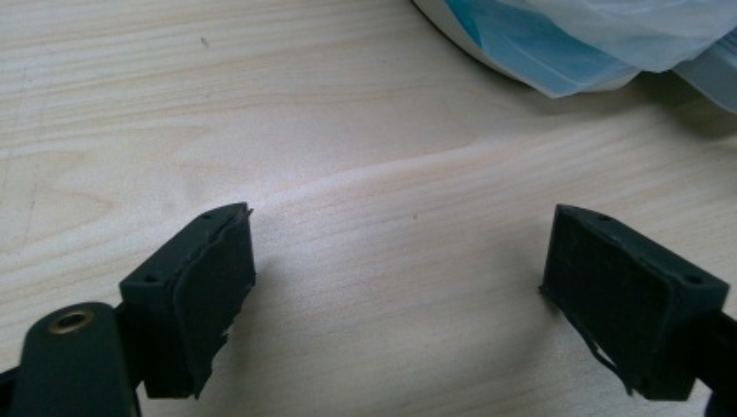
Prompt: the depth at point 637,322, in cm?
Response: Around 6.4 cm

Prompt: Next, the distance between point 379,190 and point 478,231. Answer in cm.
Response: Around 3.2 cm

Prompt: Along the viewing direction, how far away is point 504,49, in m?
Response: Around 0.115 m

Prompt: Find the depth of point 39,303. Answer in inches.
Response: Around 3.8 in

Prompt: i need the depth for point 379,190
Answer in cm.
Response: Around 11.6 cm

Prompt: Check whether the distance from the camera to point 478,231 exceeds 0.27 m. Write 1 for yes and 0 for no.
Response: 0

